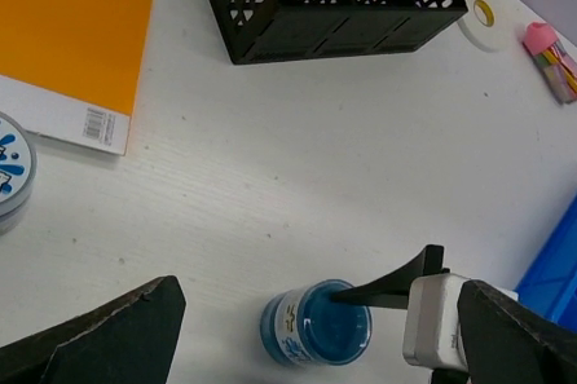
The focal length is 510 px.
> Which side of the small round jar near [308, 330] needs a block so the orange folder near [43, 0] can't slide sideways into it, right or left, from the camera's view?
left
> In image terms, which way, right or left, should the gripper shift to go from the small round jar near [308, 330] over to the orange folder near [43, 0]?
left
